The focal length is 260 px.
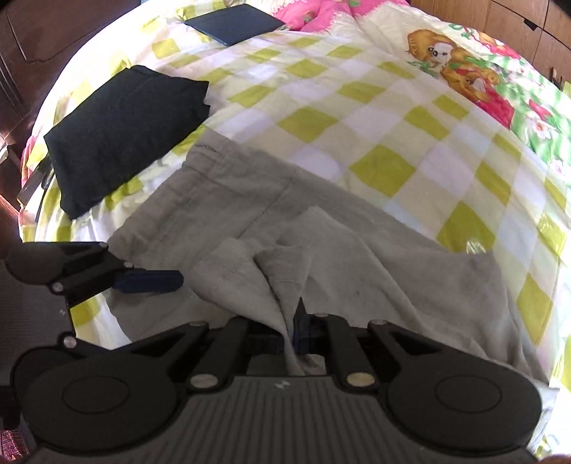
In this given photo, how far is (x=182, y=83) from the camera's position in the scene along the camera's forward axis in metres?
0.318

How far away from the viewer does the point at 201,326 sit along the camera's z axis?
87 mm

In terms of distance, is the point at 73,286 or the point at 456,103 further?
the point at 456,103

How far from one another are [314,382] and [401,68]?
0.498 m

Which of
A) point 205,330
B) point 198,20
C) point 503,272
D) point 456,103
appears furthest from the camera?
point 198,20

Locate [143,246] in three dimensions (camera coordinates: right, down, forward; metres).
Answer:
(-0.125, 0.007, 0.217)

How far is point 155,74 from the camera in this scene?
1.094 feet

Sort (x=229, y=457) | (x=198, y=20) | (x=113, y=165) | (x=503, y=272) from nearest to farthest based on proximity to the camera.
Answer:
1. (x=229, y=457)
2. (x=503, y=272)
3. (x=113, y=165)
4. (x=198, y=20)

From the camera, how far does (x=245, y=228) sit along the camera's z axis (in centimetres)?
22.2

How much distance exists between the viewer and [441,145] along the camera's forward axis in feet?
0.838

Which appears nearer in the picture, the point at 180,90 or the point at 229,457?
the point at 229,457

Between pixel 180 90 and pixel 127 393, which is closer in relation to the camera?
pixel 127 393

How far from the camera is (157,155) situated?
30.9 cm

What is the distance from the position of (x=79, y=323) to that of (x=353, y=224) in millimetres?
282

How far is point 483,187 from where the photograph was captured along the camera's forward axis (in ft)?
0.767

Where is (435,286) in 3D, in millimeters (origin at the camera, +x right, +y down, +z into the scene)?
(123, 38, 185)

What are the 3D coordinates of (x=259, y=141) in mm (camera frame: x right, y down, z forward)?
(-26, -112, 289)

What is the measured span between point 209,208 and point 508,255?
299mm

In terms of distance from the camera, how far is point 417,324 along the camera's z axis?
14.8 centimetres

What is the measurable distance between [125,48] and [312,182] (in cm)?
57.2

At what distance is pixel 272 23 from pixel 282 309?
29.95 inches

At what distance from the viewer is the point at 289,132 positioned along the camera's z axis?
0.293 meters

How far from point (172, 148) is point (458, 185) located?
34.8cm
